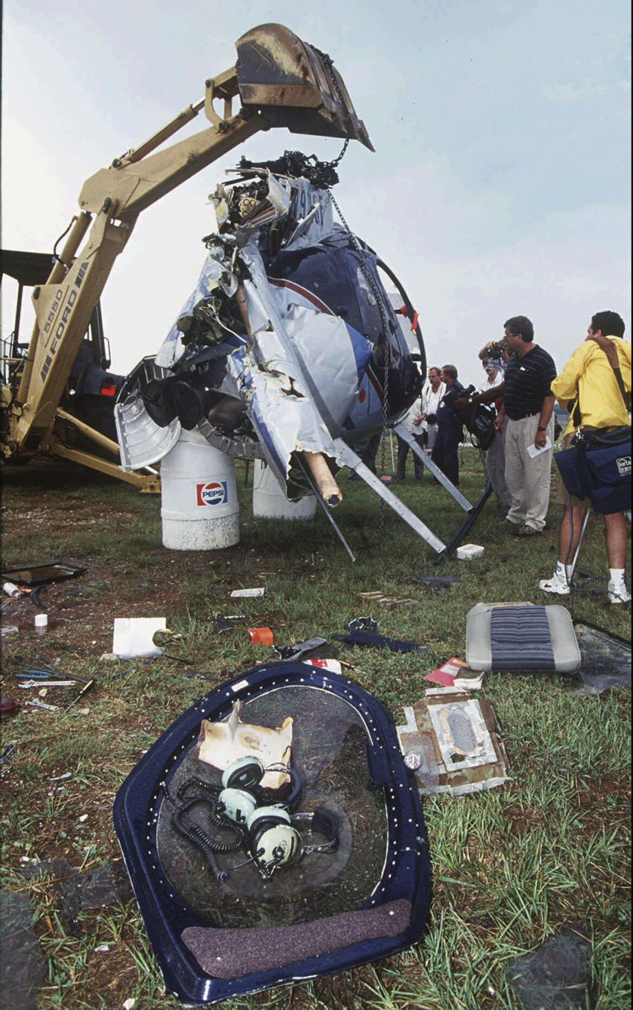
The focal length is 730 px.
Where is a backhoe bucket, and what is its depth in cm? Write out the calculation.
Position in the image: (295, 85)
Opposite edges: (239, 38), (372, 150)
Apparent size = √((372 − 239)² + (150 − 38)²) = 174 px
True size ≈ 75.8 cm
Distance = focal length × true size / apparent size = 730 × 75.8 / 174 = 318.0 cm
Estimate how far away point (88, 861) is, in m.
3.165
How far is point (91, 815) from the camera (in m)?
3.428
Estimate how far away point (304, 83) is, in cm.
315.8
